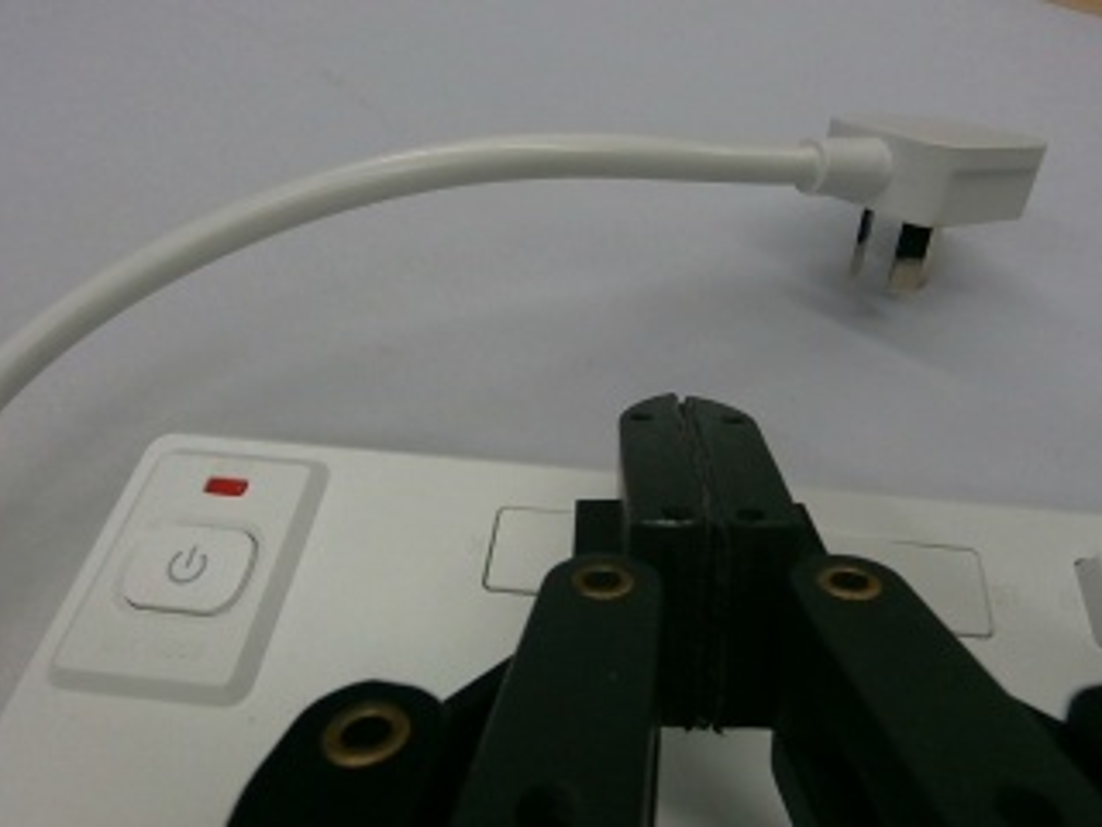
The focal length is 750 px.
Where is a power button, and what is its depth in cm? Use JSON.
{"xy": [194, 559], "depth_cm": 10.9}
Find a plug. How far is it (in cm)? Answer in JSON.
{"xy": [962, 167], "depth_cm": 14.6}
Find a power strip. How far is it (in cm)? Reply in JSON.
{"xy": [304, 570], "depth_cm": 11.0}
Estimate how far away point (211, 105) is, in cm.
22.2
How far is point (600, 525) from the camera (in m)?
0.090
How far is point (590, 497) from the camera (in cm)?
10.7
